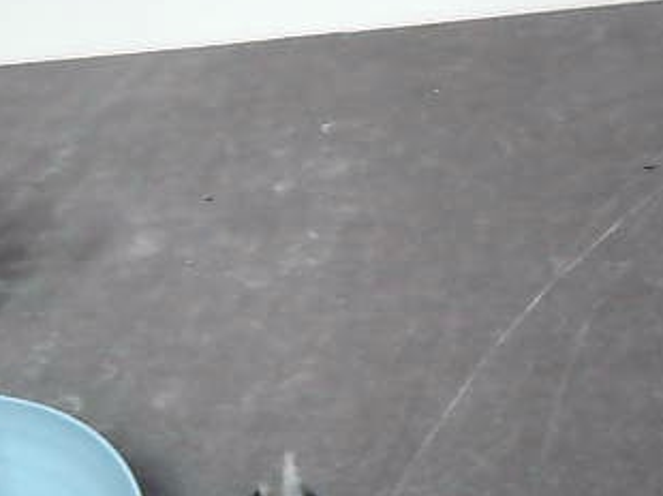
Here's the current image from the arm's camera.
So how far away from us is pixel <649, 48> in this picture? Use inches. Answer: 25.1 in
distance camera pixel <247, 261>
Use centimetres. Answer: 45.1 cm
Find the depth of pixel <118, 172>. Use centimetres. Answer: 56.6 cm
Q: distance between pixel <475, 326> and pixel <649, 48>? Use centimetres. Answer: 33.3 cm
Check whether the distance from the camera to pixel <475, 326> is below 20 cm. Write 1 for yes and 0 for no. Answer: 0
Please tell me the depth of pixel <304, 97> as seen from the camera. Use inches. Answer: 25.3 in
